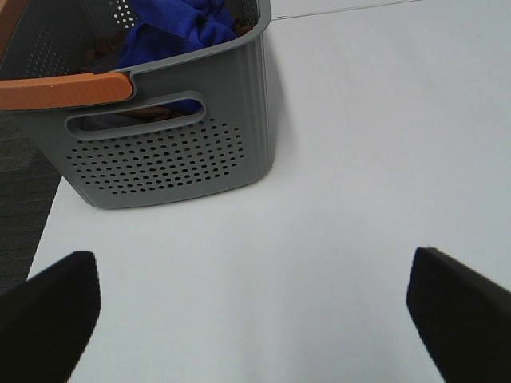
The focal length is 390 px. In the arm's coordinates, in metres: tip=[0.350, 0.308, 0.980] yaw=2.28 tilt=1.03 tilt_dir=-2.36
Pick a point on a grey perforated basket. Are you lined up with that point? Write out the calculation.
Grey perforated basket: at (159, 159)
Going straight down, the gripper lands: below the image
Gap right in the image ≈ -0.111 m
Gap up in the image ≈ 0.202 m
Image right, in the arm's axes = (cos(yaw), sin(yaw)) = (cos(2.28), sin(2.28)) = (-0.651, 0.759)
Image up, in the arm's axes = (-sin(yaw), cos(yaw)) = (-0.759, -0.651)
Move = gap right × image right + gap up × image up = -0.111 × (-0.651, 0.759) + 0.202 × (-0.759, -0.651) = (-0.081, -0.216) m
New position = tip + move = (0.350, 0.308) + (-0.081, -0.216) = (0.269, 0.092) m
Length of the move = √((-0.081)² + (-0.216)²) = 0.231 m
Lined up (within 0.02 m)? 0.231 ≥ 0.02, so no
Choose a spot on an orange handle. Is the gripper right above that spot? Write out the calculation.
Orange handle: at (65, 90)
Going straight down, the gripper lands: below the image
Gap right in the image ≈ -0.153 m
Gap up in the image ≈ 0.189 m
Image right, in the arm's axes = (cos(yaw), sin(yaw)) = (cos(2.28), sin(2.28)) = (-0.651, 0.759)
Image up, in the arm's axes = (-sin(yaw), cos(yaw)) = (-0.759, -0.651)
Move = gap right × image right + gap up × image up = -0.153 × (-0.651, 0.759) + 0.189 × (-0.759, -0.651) = (-0.044, -0.239) m
New position = tip + move = (0.350, 0.308) + (-0.044, -0.239) = (0.306, 0.069) m
Length of the move = √((-0.044)² + (-0.239)²) = 0.243 m
Lined up (within 0.02 m)? 0.243 ≥ 0.02, so no
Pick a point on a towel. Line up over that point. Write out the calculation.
Towel: at (179, 27)
Going straight down, the gripper lands: below the image
Gap right in the image ≈ -0.108 m
Gap up in the image ≈ 0.399 m
Image right, in the arm's axes = (cos(yaw), sin(yaw)) = (cos(2.28), sin(2.28)) = (-0.651, 0.759)
Image up, in the arm's axes = (-sin(yaw), cos(yaw)) = (-0.759, -0.651)
Move = gap right × image right + gap up × image up = -0.108 × (-0.651, 0.759) + 0.399 × (-0.759, -0.651) = (-0.233, -0.342) m
New position = tip + move = (0.350, 0.308) + (-0.233, -0.342) = (0.117, -0.034) m
Length of the move = √((-0.233)² + (-0.342)²) = 0.414 m
Lined up to begin with (within 0.02 m)? 0.414 ≥ 0.02, so no
